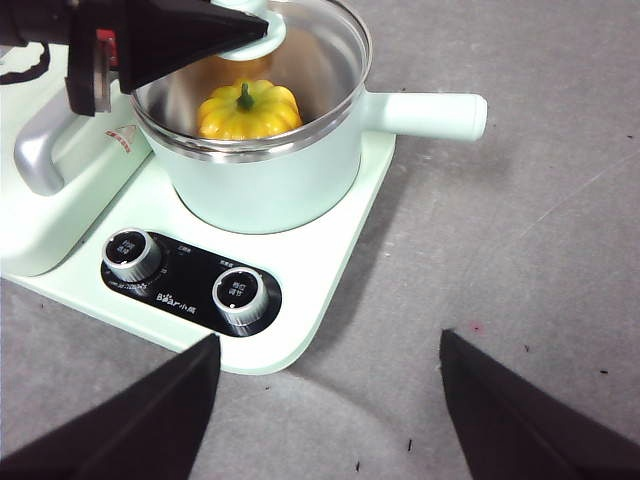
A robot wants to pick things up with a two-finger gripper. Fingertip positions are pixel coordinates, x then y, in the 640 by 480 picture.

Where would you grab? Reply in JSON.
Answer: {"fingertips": [[112, 223], [162, 299]]}

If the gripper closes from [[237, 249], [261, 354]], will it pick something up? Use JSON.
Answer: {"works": false, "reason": "blocked"}

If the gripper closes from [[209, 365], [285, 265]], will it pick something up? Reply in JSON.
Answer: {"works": false, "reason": "blocked"}

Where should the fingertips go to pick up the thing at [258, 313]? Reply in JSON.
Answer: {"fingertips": [[198, 314], [283, 273]]}

